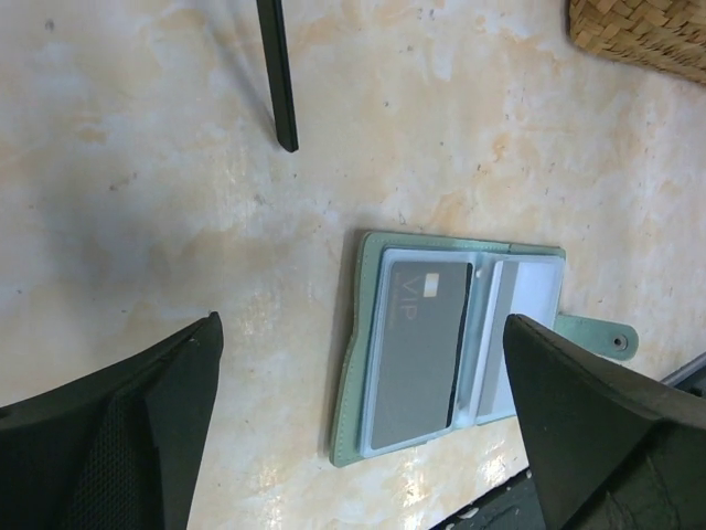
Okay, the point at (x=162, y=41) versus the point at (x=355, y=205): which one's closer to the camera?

Going with the point at (x=162, y=41).

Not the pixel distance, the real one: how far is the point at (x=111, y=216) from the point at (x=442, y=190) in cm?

Just about 14.1 cm.

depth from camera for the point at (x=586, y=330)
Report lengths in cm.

About 29.3 cm.

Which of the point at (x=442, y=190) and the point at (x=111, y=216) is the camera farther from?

The point at (x=442, y=190) is the more distant one.

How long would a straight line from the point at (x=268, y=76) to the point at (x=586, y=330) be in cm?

approx 24.4 cm

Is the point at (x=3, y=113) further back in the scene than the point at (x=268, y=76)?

No

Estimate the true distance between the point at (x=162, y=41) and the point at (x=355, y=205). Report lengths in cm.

The distance is about 9.0 cm.

